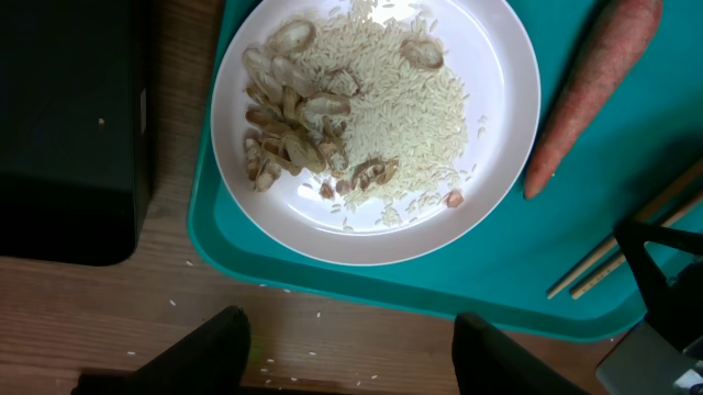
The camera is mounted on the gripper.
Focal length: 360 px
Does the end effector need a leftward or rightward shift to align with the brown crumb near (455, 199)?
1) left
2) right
2)
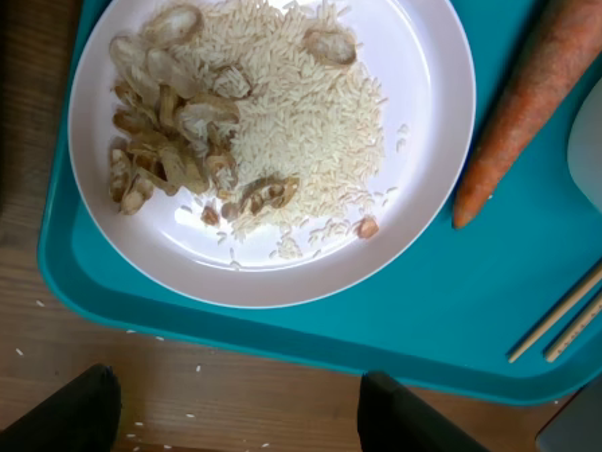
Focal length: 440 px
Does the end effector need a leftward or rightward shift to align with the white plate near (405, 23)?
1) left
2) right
2)
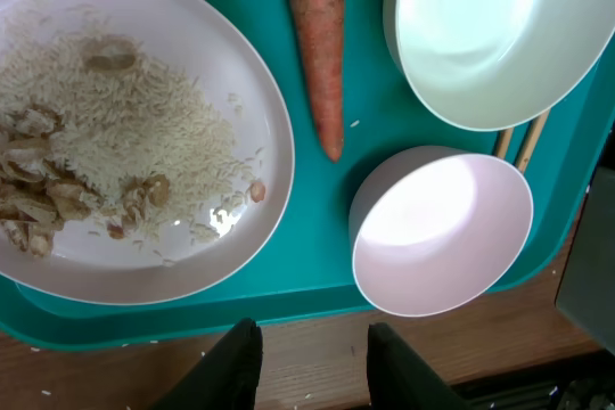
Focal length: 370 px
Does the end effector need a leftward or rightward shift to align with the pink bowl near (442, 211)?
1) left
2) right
2)
